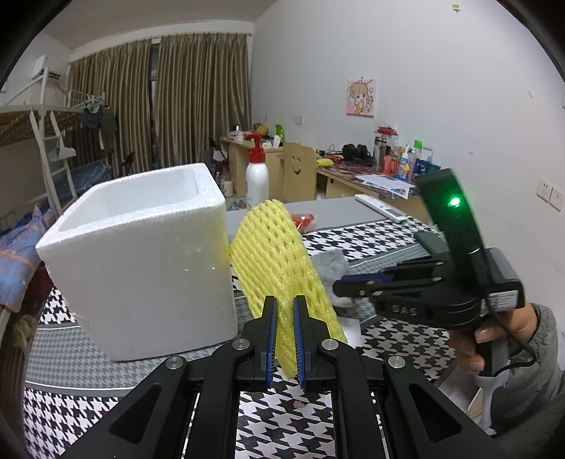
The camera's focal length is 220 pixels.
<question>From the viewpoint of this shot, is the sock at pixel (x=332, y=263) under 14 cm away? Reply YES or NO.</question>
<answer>NO</answer>
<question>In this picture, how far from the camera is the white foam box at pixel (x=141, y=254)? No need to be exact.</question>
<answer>around 13 cm</answer>
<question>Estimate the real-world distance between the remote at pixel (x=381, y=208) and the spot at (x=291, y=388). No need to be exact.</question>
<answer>around 53 cm</answer>
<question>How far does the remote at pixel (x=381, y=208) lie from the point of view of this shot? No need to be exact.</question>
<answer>around 57 cm</answer>
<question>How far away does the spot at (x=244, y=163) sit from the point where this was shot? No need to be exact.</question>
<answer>around 247 cm</answer>
